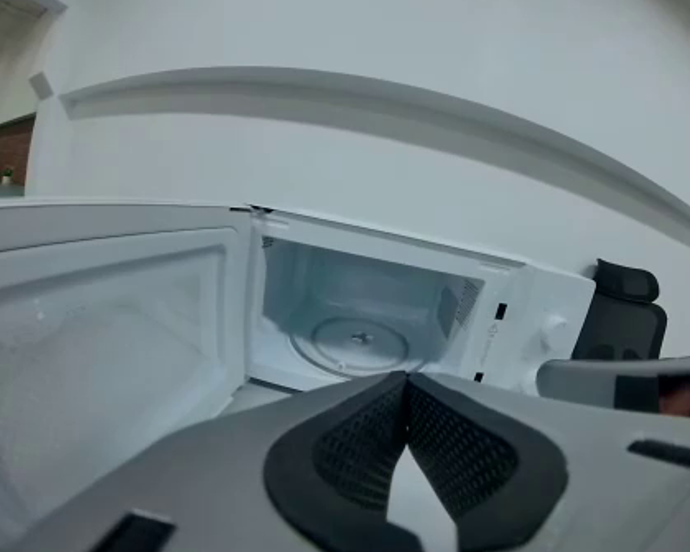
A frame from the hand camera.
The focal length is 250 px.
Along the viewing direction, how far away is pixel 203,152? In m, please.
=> Estimated at 1.039 meters.
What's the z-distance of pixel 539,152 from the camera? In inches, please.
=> I'd say 29.4 inches.
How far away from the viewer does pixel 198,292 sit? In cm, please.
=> I'd estimate 24.8 centimeters.
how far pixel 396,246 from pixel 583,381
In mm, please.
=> Estimated: 223 millimeters.
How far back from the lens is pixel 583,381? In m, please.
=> Close to 0.077 meters.
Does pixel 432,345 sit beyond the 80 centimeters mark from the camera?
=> no
